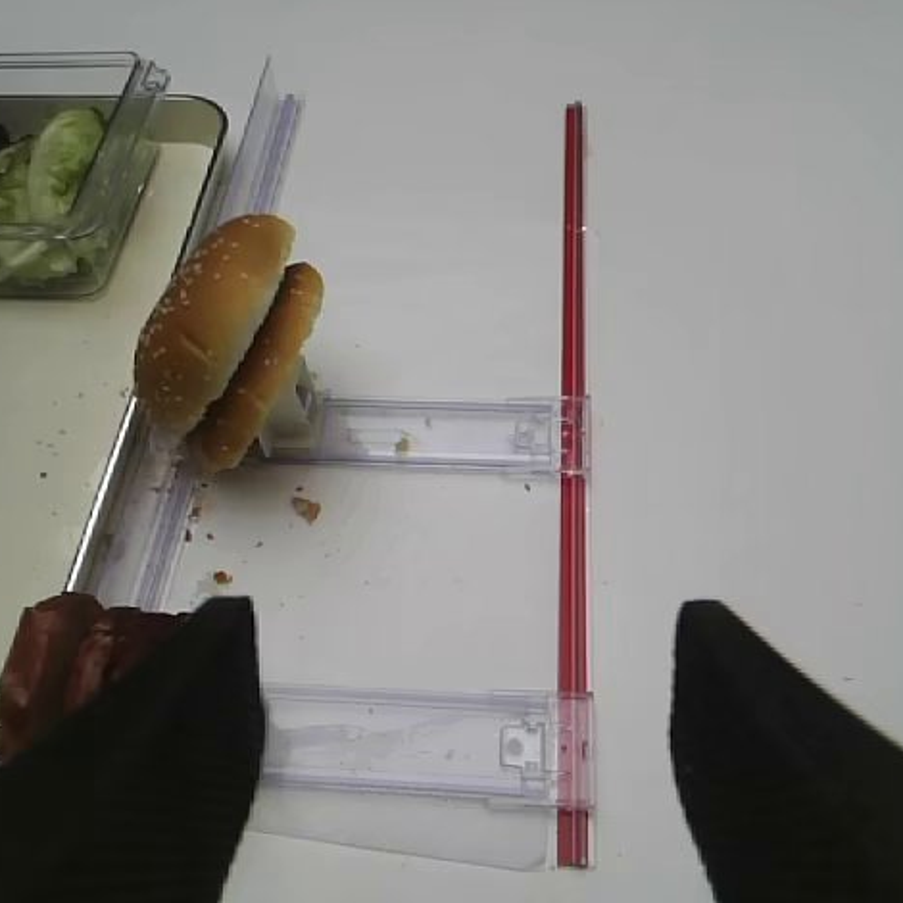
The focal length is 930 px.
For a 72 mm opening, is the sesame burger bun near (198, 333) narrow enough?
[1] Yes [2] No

1

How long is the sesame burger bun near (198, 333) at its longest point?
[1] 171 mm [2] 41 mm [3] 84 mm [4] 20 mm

3

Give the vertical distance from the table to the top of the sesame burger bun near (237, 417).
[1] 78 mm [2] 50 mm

1

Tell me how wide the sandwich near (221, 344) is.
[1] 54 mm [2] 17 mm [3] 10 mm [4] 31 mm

1

